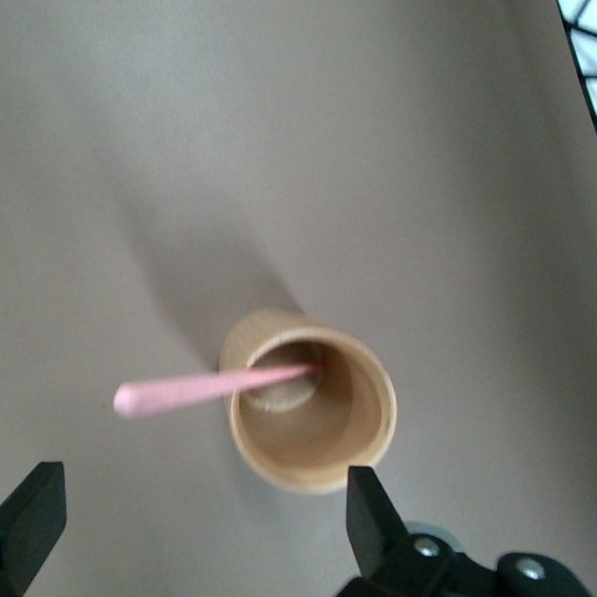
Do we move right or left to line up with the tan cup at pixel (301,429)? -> Right
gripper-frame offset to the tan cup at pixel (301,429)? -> Right by 5.0 cm, down by 3.8 cm, forward by 13.7 cm
